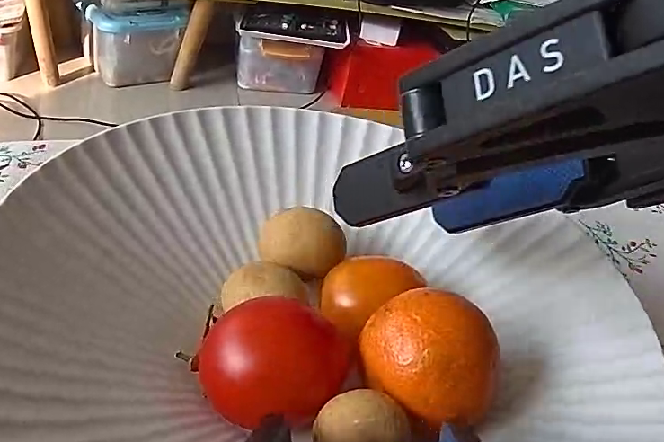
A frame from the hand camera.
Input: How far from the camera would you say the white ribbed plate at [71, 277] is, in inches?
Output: 7.4 inches
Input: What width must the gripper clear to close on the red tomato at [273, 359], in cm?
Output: 3.7 centimetres
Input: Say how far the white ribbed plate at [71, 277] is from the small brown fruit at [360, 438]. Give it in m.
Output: 0.098 metres
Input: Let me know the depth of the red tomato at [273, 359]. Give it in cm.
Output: 17.0 centimetres
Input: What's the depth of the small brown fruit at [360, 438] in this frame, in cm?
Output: 16.2 centimetres
